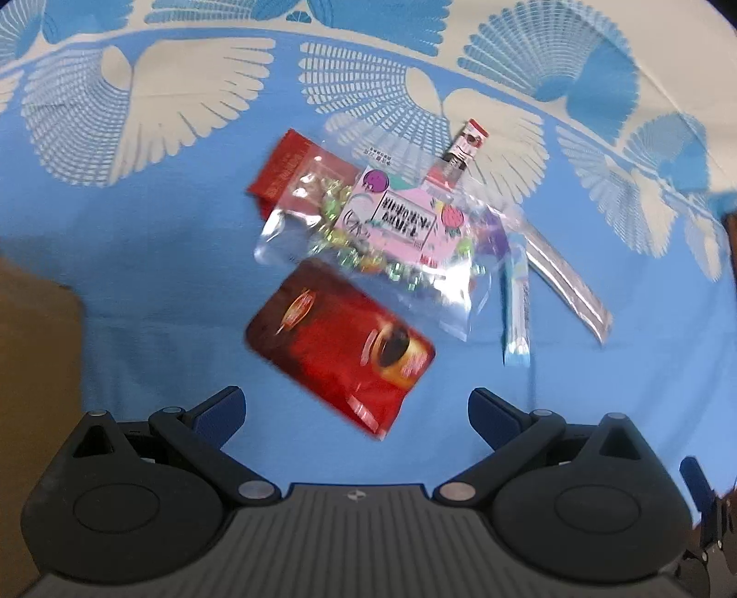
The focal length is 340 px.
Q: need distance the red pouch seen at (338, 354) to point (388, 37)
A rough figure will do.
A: 28 centimetres.
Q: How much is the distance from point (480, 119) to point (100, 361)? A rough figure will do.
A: 39 centimetres.
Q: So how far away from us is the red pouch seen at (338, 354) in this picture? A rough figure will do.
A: 21 centimetres.
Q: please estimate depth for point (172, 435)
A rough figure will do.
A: 8 centimetres.
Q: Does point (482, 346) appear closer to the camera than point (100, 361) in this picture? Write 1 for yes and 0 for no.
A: 0
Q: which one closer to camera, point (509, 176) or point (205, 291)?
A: Point (205, 291).
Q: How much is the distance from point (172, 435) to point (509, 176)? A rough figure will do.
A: 32 centimetres.
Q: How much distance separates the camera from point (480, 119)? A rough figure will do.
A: 29 centimetres.
